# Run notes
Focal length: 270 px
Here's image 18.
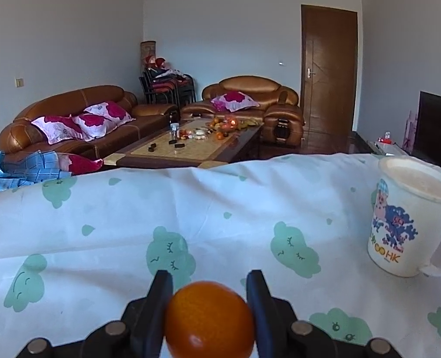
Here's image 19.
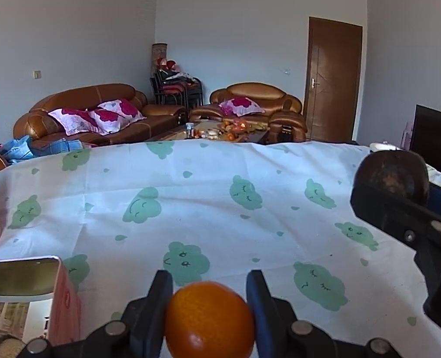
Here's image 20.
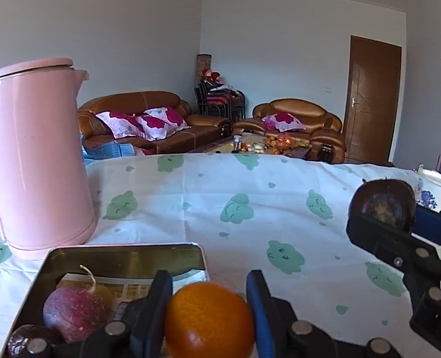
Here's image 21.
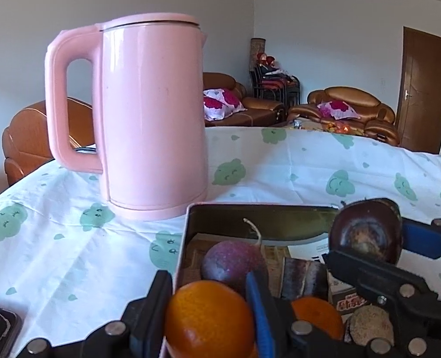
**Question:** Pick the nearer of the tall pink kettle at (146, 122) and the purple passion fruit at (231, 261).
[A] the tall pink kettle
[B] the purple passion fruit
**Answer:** B

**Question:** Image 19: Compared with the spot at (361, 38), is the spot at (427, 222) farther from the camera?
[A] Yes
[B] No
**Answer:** B

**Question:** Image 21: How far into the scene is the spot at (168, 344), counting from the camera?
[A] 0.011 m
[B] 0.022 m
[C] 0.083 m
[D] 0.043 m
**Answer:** C

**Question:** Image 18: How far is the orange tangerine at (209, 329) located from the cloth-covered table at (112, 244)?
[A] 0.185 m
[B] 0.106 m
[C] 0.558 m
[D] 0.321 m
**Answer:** A

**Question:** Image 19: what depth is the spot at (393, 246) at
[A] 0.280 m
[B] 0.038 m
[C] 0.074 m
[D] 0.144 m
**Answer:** A

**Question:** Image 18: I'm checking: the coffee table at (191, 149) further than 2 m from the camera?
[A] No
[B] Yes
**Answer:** A

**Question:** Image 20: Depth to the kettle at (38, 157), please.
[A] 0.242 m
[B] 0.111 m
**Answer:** A

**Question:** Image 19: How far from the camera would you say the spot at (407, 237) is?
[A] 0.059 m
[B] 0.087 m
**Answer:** B

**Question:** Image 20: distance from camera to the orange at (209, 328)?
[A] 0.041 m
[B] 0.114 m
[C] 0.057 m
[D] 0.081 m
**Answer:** D

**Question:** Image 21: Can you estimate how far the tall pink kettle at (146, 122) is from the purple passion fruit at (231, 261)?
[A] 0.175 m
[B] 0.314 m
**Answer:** A

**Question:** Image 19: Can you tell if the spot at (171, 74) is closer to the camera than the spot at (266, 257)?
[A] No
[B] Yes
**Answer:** A

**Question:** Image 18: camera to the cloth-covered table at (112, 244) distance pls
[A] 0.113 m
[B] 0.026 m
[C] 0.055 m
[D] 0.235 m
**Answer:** D

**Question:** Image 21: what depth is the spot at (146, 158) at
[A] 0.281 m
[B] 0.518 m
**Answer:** A

